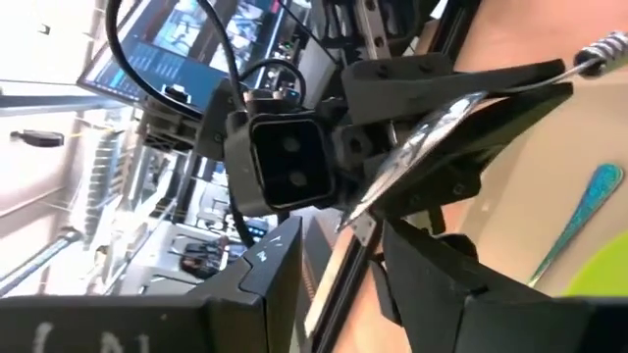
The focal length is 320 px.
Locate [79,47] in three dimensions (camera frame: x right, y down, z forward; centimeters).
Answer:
(-283.4, -158.5, 376.2)

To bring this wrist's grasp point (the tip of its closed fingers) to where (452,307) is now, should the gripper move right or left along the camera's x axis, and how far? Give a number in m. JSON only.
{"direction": "right", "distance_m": 0.018}

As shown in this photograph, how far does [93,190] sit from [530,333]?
5.54 metres

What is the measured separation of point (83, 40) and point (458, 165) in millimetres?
4907

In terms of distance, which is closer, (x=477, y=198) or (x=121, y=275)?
(x=477, y=198)

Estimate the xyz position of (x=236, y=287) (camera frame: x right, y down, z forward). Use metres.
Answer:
(-0.016, 0.021, 0.062)

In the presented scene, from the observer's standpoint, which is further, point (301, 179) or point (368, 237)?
point (368, 237)

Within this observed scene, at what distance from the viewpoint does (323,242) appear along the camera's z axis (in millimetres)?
3314

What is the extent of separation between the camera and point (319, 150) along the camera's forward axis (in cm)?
17.8

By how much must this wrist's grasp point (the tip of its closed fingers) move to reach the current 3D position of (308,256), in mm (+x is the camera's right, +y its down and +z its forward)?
(-103, 862, 3549)

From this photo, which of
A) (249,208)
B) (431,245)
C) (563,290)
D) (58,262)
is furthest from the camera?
(58,262)

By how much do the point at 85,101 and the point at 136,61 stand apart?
12.582 feet

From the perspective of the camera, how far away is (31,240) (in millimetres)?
4046

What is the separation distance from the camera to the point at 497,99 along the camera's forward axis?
105mm

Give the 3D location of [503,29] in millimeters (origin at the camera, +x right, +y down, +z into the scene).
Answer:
(249, -200, 418)

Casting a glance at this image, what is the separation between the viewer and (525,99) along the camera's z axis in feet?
0.32

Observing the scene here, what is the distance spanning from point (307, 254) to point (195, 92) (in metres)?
3.00

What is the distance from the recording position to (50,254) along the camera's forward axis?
4.20 meters

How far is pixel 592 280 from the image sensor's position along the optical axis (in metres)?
0.22

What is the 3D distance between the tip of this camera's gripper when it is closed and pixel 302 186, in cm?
6.7

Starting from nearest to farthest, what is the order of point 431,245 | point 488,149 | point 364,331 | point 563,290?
point 431,245, point 488,149, point 563,290, point 364,331

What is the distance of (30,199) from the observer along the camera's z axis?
3.86m

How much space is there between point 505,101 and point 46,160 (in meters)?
5.07

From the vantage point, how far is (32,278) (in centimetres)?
406.0

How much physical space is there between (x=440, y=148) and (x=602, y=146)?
23.1 cm

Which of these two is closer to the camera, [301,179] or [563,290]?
[301,179]

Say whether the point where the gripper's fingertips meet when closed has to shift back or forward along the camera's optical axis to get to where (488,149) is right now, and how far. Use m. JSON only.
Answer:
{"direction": "forward", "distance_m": 0.021}
